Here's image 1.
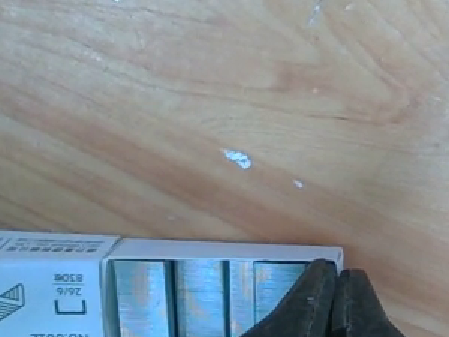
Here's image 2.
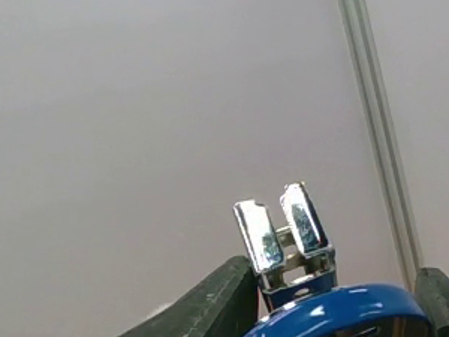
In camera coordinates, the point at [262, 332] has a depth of 10.5 cm.
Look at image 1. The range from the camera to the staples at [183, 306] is 15.7 cm.
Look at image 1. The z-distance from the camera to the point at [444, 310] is 15.9 cm.
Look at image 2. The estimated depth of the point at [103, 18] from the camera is 88.2 cm.
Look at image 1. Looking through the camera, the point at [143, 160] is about 16.2 cm away.
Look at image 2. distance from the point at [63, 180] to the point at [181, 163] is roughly 15.1 cm
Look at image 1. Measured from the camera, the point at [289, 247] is 15.9 cm away.
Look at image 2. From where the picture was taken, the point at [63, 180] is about 85.3 cm away.
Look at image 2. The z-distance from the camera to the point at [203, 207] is 91.5 cm.
